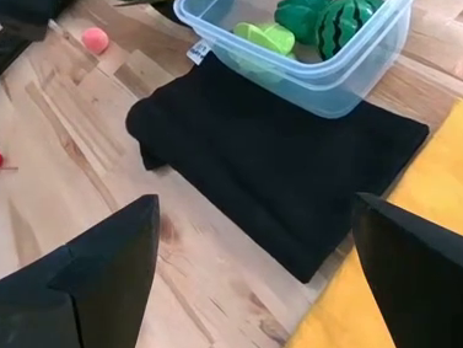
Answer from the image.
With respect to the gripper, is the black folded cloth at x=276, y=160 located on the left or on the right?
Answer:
My answer: right.
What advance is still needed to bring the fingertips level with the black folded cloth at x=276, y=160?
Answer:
20.0 cm in the pointing direction.
